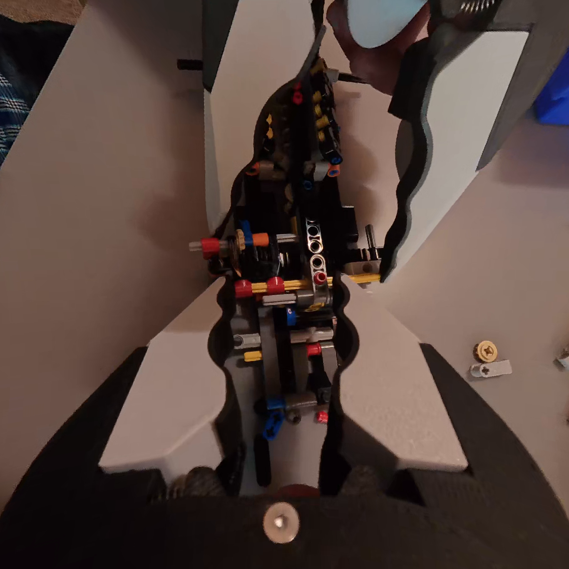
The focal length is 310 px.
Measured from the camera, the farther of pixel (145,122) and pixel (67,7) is pixel (67,7).
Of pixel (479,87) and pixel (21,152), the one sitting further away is pixel (21,152).
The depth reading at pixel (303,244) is one hundred fifty-seven millimetres.
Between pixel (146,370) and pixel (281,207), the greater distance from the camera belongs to pixel (281,207).
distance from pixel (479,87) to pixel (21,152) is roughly two hundred twenty millimetres
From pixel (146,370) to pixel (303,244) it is ninety-nine millimetres.
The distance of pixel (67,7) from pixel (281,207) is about one thousand four hundred fifty-three millimetres.
